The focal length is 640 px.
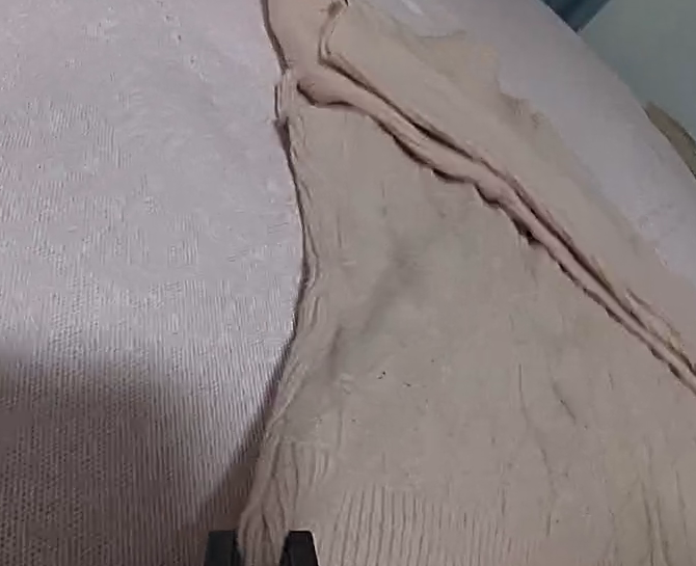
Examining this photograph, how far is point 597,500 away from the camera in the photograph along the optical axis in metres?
0.25

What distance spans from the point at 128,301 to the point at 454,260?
159mm

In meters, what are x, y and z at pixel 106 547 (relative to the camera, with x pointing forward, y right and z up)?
(0.125, -0.052, -0.057)

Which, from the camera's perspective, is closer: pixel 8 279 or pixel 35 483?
pixel 35 483

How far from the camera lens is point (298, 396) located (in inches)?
7.25

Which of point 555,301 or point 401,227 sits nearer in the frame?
point 401,227

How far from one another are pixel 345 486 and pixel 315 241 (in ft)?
0.32

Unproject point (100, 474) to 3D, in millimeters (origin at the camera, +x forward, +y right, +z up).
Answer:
(135, -56, -43)

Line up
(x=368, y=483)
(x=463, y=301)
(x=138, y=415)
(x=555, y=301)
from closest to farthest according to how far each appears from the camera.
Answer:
(x=138, y=415) → (x=368, y=483) → (x=463, y=301) → (x=555, y=301)

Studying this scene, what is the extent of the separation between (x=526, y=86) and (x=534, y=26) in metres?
0.49

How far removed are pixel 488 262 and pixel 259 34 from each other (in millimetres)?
171

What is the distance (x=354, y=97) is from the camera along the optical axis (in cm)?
30.5

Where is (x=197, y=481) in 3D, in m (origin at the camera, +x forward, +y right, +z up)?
(0.150, -0.037, -0.049)

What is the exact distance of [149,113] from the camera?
231 millimetres

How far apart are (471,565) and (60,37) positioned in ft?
0.81

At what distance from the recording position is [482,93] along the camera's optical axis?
1.502 feet

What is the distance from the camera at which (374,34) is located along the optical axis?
1.160 ft

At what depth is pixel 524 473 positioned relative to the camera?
0.751ft

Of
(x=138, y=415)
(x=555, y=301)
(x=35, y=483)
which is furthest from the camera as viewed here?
(x=555, y=301)

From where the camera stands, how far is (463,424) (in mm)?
222

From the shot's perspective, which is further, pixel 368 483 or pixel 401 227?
pixel 401 227

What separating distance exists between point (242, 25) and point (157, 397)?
24.2cm

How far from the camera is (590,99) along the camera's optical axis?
3.200 feet
